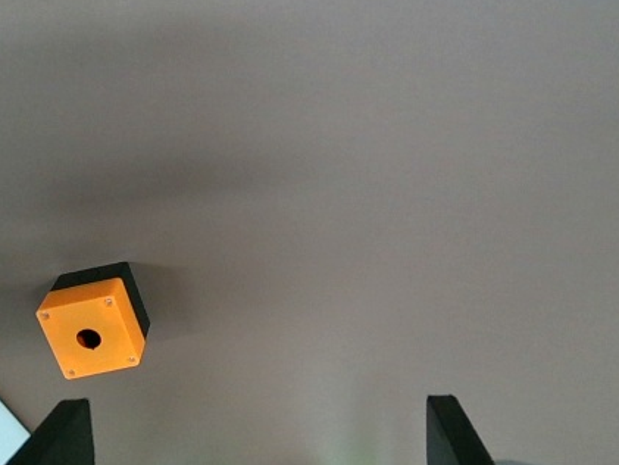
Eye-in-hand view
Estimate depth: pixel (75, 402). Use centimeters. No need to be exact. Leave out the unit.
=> 16
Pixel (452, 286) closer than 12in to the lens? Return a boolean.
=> False
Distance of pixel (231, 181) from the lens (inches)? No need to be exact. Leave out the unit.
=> 21
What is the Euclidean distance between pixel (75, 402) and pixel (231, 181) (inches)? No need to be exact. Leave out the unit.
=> 15
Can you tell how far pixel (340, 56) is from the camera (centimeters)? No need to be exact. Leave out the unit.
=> 48
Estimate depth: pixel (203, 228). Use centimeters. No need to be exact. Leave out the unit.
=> 54
